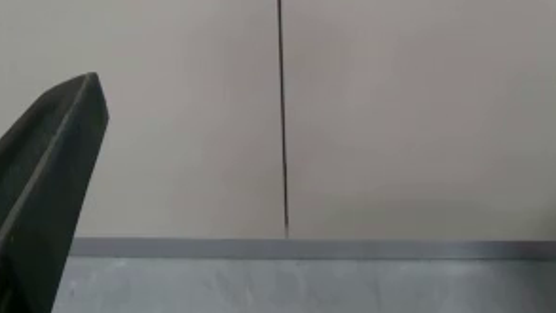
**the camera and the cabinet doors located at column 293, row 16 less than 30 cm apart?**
No.

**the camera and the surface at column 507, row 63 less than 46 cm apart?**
No.

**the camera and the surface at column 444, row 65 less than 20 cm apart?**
No.

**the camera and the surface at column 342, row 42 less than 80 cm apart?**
Yes.

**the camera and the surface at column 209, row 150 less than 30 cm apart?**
No.

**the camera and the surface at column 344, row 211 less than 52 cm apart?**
No.

